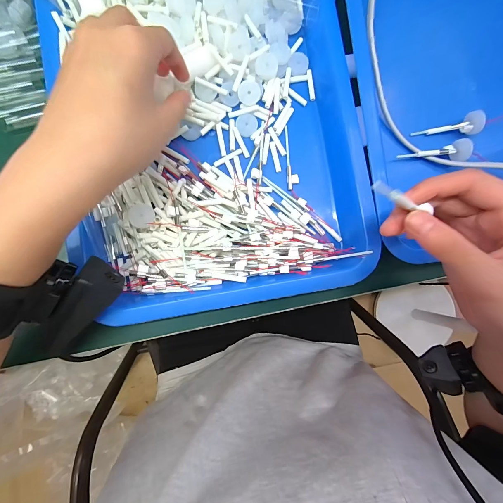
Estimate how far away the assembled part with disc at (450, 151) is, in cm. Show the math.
Opposite edges: (396, 156), (471, 156)
True span ≈ 7.1 cm
Apparent span = 471 − 396 = 75 px
Focal length ≈ 270 px
Depth = focal length × true span / apparent span = 270 × 7.1 / 75 = 25.6 cm
